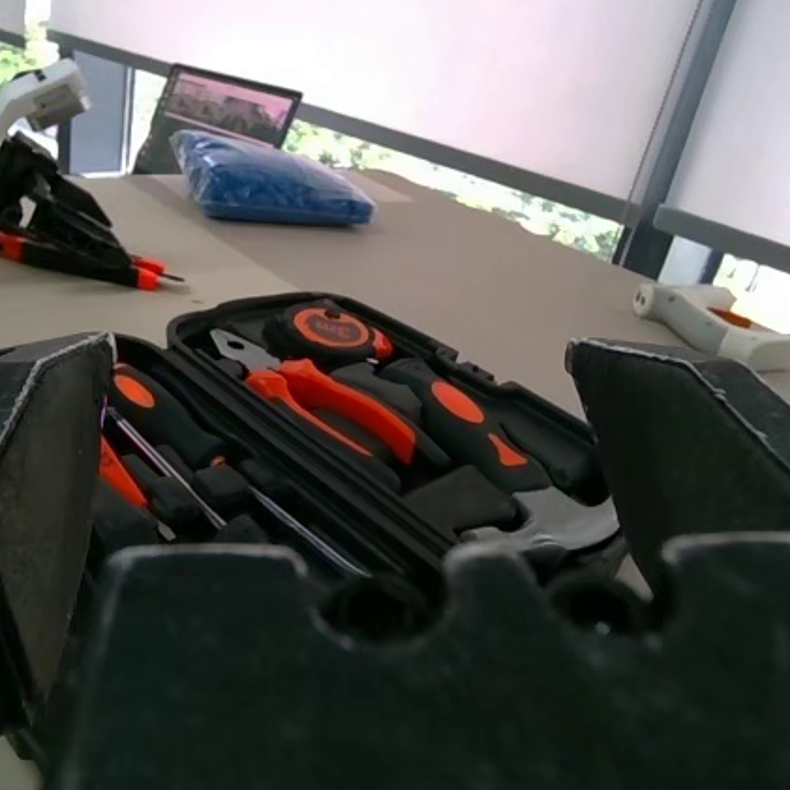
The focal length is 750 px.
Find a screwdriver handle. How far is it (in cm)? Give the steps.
Pixel: (145, 404)
Endpoints: (146, 436), (177, 401)
Size in pixels = sqrt((177 - 146)^2 + (436 - 401)^2) = 47 px
True size ≈ 2.1 cm
Depth = focal length * true size / size in pixels = 750 * 2.1 / 47 = 33.5 cm
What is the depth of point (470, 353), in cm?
51.1
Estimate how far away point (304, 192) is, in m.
0.69
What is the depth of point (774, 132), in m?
0.77
